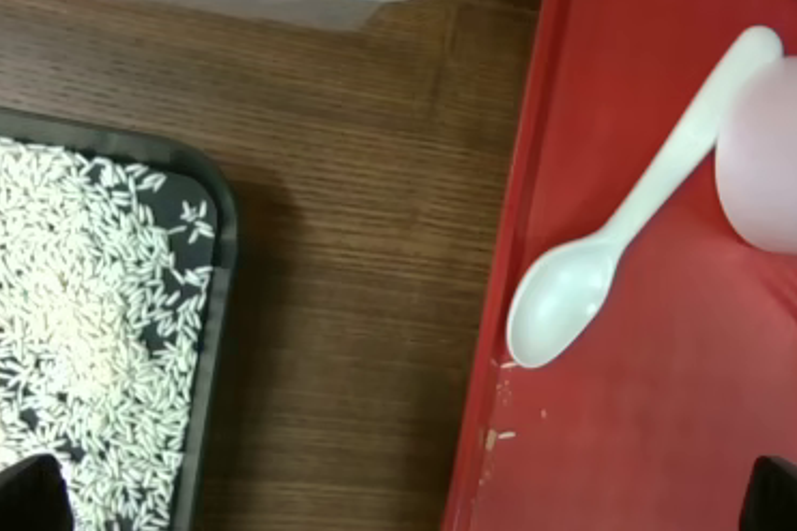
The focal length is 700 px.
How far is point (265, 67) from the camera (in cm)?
24.4
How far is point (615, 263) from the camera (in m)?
0.26
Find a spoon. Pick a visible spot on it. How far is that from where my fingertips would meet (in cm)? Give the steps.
Where the fingertips would meet: pixel (404, 492), depth ≈ 9.5 cm
Spoon: pixel (566, 284), depth ≈ 26.2 cm
Forward = object depth - fingertip depth = 26.2 - 9.5 = 16.7 cm
Right of the fingertips ≈ 5.9 cm
Down from the fingertips ≈ -1.9 cm
Distance = √(forward² + right² + down²) = √(16.7² + 5.9² + (-1.9)²) = 17.8 cm
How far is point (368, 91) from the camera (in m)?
0.25
